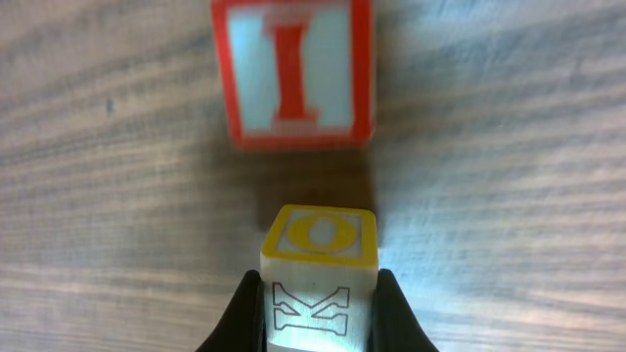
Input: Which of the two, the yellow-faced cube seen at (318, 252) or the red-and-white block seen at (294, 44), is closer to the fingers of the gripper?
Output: yellow-faced cube
